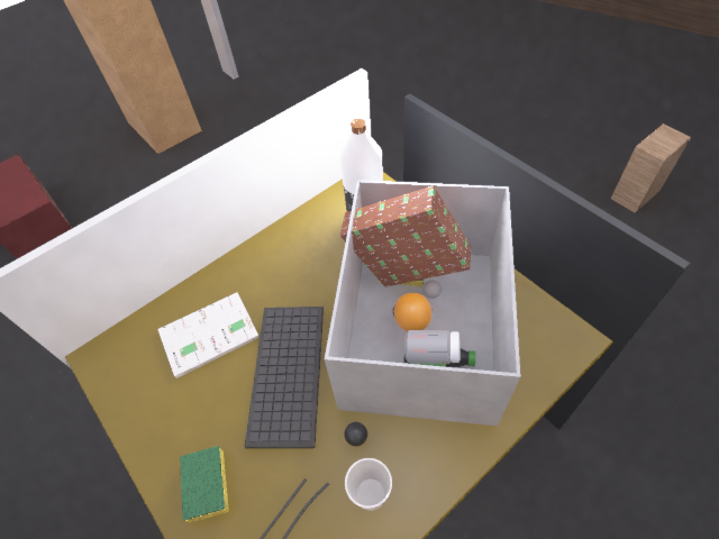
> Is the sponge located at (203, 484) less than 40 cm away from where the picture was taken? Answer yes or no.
no
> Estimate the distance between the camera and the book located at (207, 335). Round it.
107 cm
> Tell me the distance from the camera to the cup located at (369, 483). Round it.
88 cm
